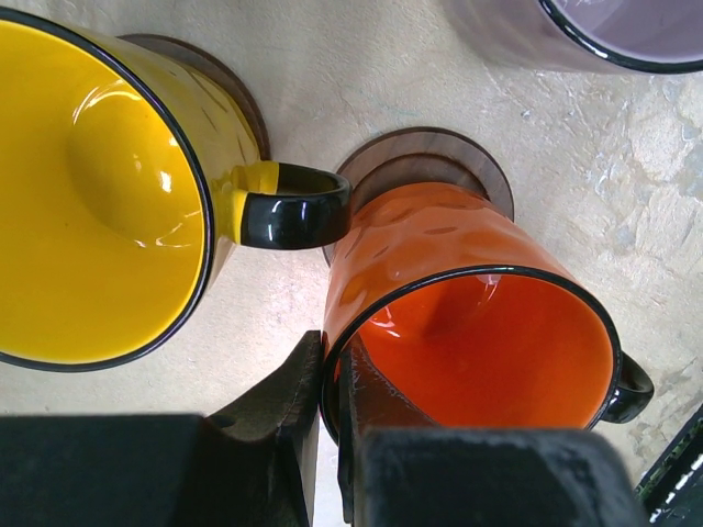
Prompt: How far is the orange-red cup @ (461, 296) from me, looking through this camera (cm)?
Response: 19.9 cm

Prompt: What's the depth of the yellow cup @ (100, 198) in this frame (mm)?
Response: 176 mm

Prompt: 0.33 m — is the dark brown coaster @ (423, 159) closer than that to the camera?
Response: Yes

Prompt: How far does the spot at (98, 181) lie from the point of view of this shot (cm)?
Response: 17.5 cm

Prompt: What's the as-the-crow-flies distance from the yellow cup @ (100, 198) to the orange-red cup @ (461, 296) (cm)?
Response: 16.3 cm

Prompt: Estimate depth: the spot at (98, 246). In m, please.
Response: 0.165 m

